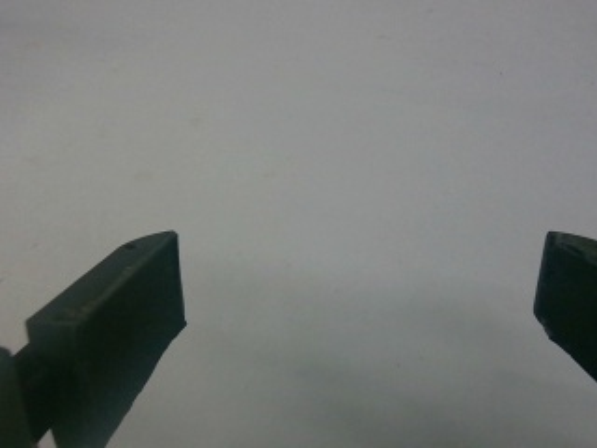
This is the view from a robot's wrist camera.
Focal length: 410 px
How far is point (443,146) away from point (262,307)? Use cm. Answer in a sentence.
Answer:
A straight line from point (443,146) to point (262,307) would be 12 centimeters long.
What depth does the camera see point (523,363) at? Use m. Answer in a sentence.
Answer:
The range from the camera to point (523,363) is 0.12 meters.
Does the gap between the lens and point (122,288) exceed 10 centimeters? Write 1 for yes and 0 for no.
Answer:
0
